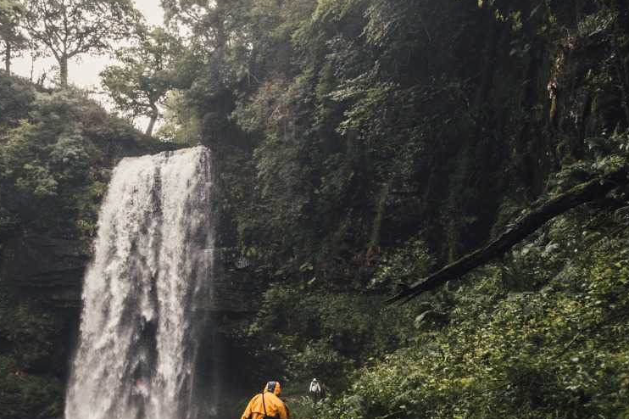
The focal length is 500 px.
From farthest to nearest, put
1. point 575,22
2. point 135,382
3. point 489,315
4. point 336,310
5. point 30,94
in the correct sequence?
point 30,94 → point 135,382 → point 336,310 → point 575,22 → point 489,315

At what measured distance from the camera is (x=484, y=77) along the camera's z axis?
10.9 m

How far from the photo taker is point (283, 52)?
55.0 feet

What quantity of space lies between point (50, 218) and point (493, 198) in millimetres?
15492

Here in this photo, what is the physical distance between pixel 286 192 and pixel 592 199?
37.0 feet

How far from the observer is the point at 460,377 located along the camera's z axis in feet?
15.7

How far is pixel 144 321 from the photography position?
16.4m

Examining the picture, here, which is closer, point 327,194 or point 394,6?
point 394,6

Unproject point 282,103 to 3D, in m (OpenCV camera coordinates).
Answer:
(-1.04, -3.08, 15.31)

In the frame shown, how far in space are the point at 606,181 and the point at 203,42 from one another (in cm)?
1786

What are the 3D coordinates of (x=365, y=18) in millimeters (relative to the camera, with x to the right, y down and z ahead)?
(1147, -4696, 13456)

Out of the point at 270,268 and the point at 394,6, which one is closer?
the point at 394,6

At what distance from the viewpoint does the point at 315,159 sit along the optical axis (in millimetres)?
14924

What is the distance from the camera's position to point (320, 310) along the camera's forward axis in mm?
13475

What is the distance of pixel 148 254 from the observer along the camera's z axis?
17197mm

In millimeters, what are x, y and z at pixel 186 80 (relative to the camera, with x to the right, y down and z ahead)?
(-5298, -5201, 20368)

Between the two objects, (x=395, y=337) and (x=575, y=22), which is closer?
(x=575, y=22)

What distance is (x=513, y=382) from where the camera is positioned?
4.10 m

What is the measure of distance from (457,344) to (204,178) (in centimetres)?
1413

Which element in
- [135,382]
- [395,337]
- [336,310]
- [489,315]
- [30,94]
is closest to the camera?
[489,315]

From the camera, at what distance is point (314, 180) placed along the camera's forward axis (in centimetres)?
1513

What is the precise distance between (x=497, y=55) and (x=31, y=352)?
1680 cm

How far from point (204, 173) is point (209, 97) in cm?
290
